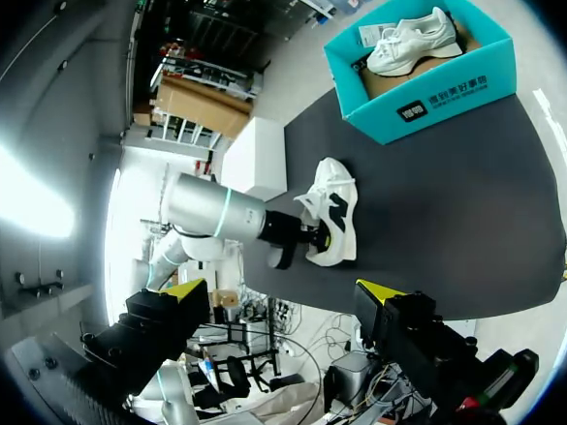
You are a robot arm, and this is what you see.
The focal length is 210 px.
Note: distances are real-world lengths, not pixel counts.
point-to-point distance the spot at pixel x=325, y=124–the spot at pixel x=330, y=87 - 1.45 m
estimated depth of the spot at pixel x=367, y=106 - 0.31 m
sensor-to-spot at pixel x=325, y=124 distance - 0.63 m
